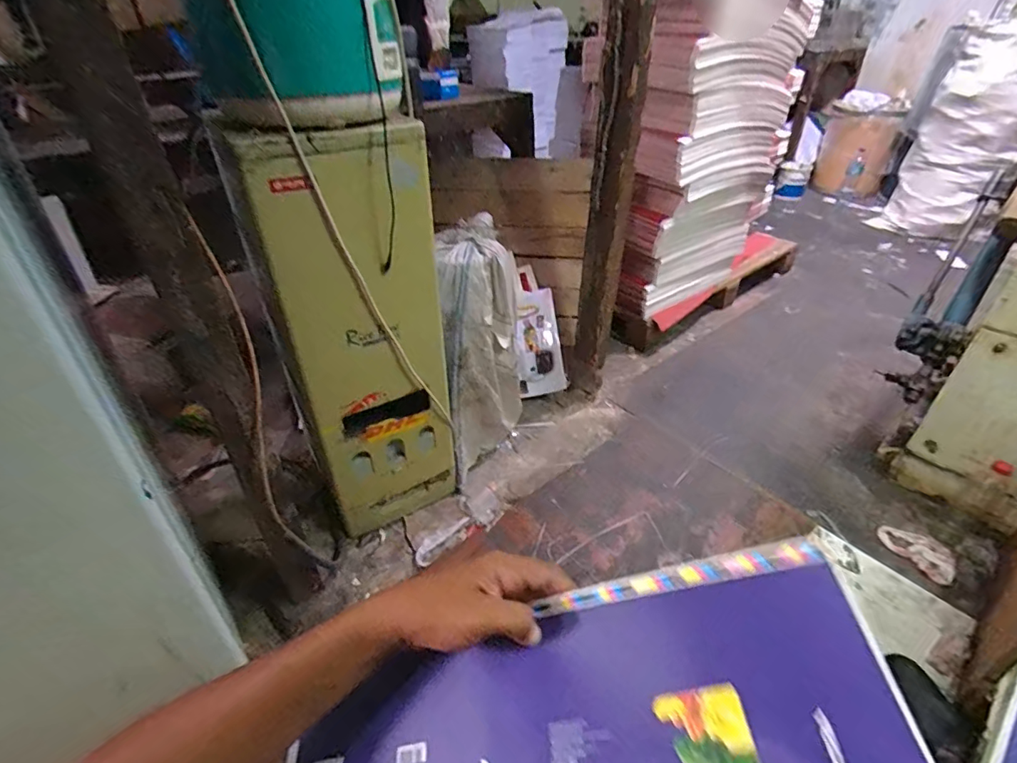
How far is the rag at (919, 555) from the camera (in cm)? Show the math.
Edges: (878, 526), (953, 581)
Physical size ≈ 20.5 cm
Apparent size = √((953 − 878)² + (581 − 526)²) = 93 px
Focal length ≈ 500 px
Distance from the camera = focal length × physical size / apparent size = 500 × 20.5 / 93 = 110.2 cm
